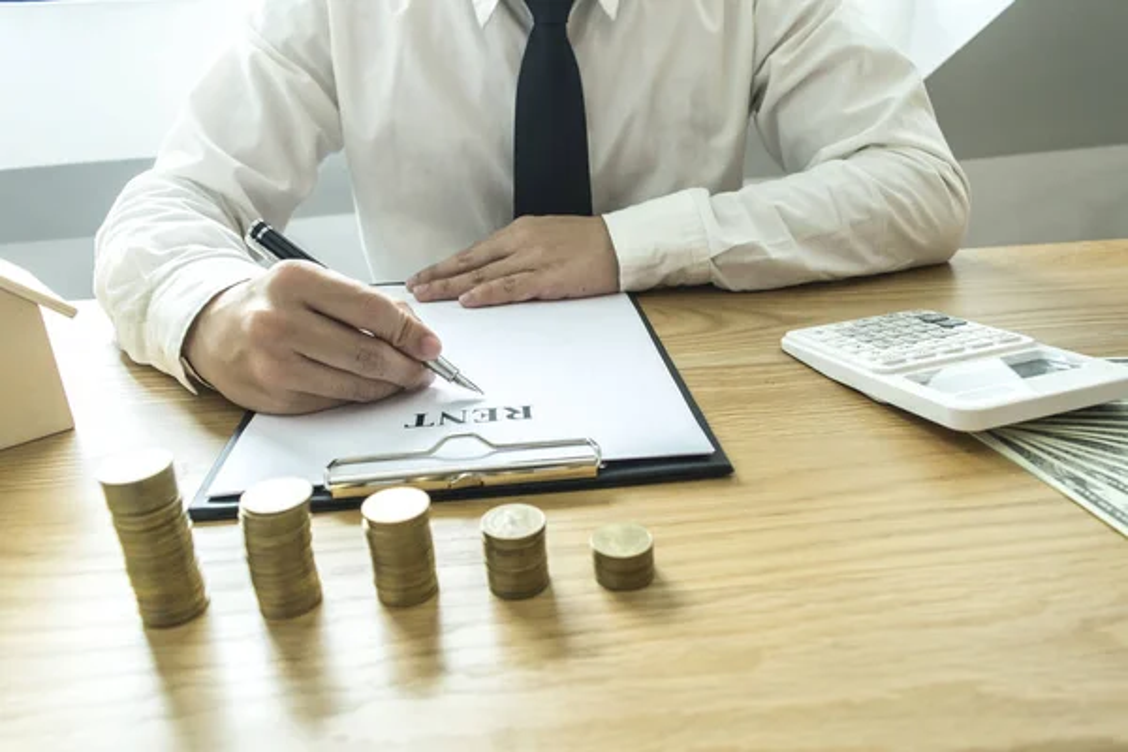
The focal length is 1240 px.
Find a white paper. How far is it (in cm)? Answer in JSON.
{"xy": [517, 401], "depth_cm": 56.2}
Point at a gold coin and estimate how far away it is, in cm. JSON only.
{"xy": [138, 482], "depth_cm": 41.2}
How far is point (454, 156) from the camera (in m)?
0.858
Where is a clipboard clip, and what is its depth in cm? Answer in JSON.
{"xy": [465, 467], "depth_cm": 49.5}
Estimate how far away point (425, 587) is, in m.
0.434
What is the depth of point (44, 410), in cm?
57.0
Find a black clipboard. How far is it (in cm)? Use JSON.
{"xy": [538, 487], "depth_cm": 49.3}
